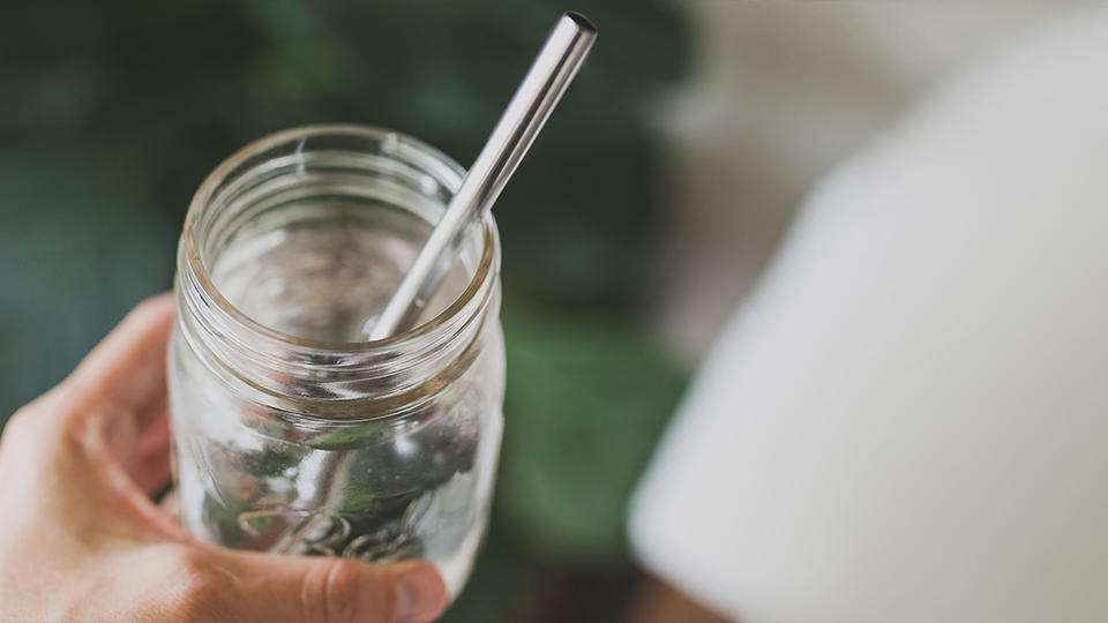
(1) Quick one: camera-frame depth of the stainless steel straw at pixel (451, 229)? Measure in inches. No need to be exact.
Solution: 14 inches.
